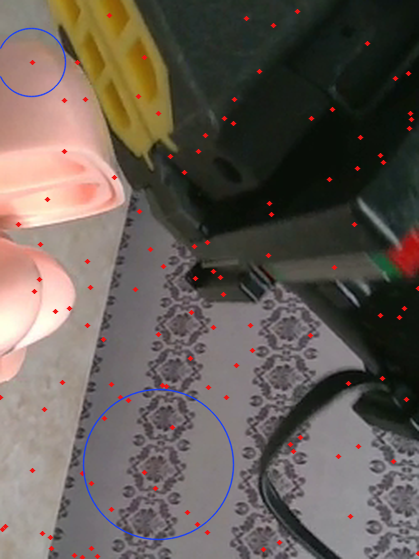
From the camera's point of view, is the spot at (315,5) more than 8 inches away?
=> Nope.
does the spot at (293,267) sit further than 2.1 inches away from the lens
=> Yep.
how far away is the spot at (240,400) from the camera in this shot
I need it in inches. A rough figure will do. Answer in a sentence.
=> The depth is 29 inches.
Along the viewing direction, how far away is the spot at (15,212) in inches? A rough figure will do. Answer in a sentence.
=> I'd estimate 3 inches.
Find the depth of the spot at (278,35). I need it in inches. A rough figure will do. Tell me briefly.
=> Maybe 4 inches.
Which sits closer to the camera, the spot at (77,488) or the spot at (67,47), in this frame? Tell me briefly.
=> Going with the spot at (67,47).
